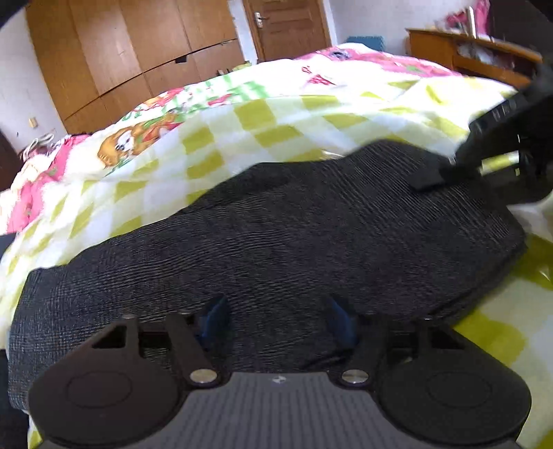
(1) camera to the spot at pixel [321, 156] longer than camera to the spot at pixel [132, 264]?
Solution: Yes.
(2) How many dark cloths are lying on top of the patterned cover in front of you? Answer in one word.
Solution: One
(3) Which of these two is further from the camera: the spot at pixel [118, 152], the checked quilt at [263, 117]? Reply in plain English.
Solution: Checking the spot at pixel [118, 152] against the checked quilt at [263, 117], the farther from the camera turns out to be the spot at pixel [118, 152].
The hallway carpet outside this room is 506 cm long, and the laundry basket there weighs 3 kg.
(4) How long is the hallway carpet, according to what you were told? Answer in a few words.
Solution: 506 cm
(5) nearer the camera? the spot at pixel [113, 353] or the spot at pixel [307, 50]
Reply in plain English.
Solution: Of the spot at pixel [113, 353] and the spot at pixel [307, 50], the shallower in depth is the spot at pixel [113, 353].
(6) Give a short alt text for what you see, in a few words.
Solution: Black grippers handling fabric indoors
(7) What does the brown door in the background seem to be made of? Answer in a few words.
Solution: Wood
